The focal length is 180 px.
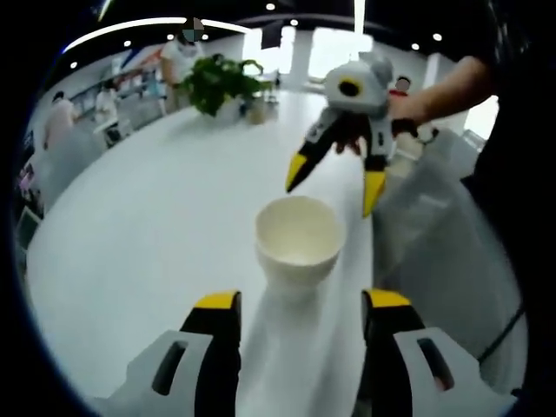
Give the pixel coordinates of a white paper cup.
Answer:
[298, 239]

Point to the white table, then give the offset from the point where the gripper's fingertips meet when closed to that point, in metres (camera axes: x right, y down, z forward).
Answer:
[156, 226], offset (-0.253, -0.028, 0.140)

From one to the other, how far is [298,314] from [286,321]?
0.059 feet

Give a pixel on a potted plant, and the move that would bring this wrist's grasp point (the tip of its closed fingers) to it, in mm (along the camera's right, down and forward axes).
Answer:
(221, 82), offset (-263, -510, 365)

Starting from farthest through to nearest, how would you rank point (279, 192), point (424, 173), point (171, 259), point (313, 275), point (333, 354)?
point (279, 192), point (424, 173), point (171, 259), point (333, 354), point (313, 275)

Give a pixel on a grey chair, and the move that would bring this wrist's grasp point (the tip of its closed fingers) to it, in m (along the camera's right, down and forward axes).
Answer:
(452, 242), offset (0.204, -0.013, 0.053)

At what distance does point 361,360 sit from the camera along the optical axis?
0.514 ft

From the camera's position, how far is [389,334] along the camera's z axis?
61mm

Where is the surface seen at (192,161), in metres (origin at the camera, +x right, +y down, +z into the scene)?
(-0.287, -0.144, 0.431)

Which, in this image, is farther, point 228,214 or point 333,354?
point 228,214

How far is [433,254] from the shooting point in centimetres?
19.8

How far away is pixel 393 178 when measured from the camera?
1126mm

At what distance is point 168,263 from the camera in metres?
0.219

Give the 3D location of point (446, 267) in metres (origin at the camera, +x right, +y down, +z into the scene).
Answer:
(0.189, 0.067, 0.171)

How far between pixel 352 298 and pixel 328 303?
33 mm

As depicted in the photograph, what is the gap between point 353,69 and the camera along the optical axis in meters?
0.150

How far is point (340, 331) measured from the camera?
18.5 cm

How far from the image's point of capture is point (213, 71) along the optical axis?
455 millimetres

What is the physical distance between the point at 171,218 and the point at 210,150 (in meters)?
0.278

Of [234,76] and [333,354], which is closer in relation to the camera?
[333,354]

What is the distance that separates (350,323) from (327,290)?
0.054 m
